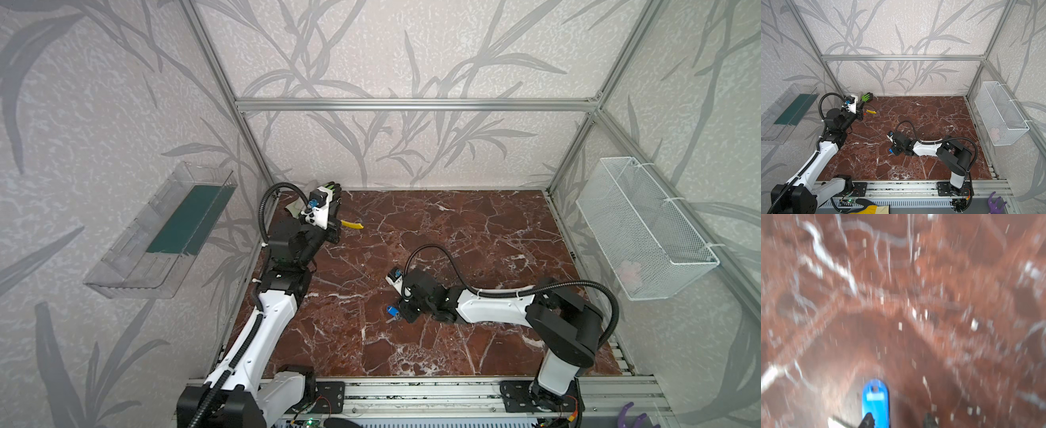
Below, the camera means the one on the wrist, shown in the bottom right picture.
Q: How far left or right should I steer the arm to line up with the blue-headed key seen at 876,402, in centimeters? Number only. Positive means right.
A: -1.5
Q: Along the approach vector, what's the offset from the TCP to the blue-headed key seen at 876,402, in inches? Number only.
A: 1.1
